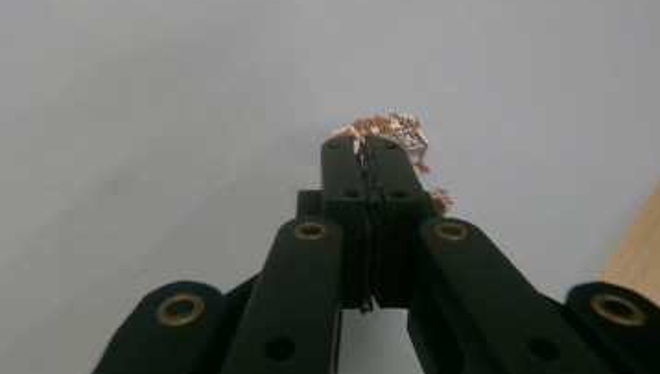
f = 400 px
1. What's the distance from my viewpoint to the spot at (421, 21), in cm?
I'd say 15.6 cm.
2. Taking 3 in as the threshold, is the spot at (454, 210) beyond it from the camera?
yes
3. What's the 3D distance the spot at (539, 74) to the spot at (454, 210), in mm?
About 70 mm.
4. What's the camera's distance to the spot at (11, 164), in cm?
Estimated at 11.9 cm.
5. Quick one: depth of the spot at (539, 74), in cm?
15.5 cm from the camera.
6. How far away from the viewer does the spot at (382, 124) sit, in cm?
Maybe 13.6 cm.
